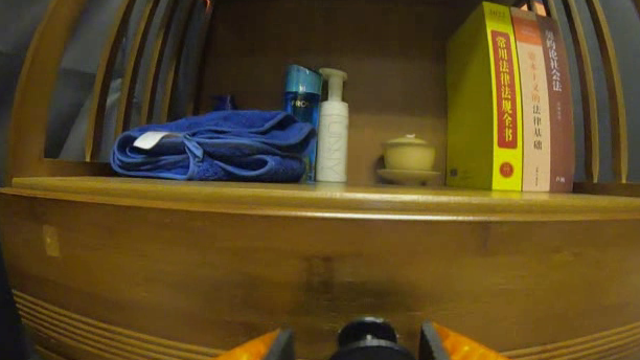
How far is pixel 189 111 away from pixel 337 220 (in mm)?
475

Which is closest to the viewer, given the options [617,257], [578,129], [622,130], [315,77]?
[617,257]

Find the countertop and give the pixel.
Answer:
(620, 201)

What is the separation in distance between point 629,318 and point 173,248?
0.31m

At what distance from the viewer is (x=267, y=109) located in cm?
56.4

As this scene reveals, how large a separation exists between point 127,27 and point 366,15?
40.5 cm

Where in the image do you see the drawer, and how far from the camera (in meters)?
[348, 277], 0.164 meters

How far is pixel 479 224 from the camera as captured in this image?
0.16 m

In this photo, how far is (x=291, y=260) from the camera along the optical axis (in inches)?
6.39

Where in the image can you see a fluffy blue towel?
(212,147)

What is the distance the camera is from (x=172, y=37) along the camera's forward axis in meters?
0.46

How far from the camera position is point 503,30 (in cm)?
35.1

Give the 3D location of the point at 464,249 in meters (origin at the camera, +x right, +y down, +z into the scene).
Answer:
(0.074, 0.041, 0.161)

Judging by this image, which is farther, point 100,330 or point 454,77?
point 454,77

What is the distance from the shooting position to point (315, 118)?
19.58 inches

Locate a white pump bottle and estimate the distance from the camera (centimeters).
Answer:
(333, 129), 49.9 centimeters

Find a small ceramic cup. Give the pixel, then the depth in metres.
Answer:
[409, 154], 0.459 metres

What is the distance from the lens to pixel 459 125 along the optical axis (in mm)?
464

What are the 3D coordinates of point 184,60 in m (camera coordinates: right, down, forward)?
(-0.231, -0.231, 0.514)

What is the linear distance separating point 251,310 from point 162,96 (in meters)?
0.43

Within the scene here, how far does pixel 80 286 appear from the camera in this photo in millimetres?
171

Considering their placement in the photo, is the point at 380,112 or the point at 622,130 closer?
the point at 622,130
